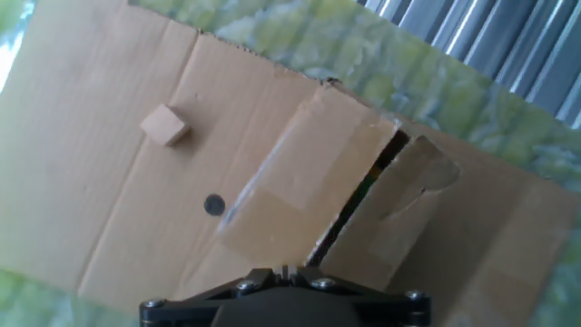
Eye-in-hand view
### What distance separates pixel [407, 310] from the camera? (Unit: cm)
12.8 cm

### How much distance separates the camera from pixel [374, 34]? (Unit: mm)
392 mm

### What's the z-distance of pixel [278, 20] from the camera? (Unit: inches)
15.0 in

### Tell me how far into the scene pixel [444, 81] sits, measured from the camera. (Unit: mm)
404 mm

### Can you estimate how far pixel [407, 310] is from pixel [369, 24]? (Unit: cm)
31.8 cm

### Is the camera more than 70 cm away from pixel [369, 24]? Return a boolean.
false

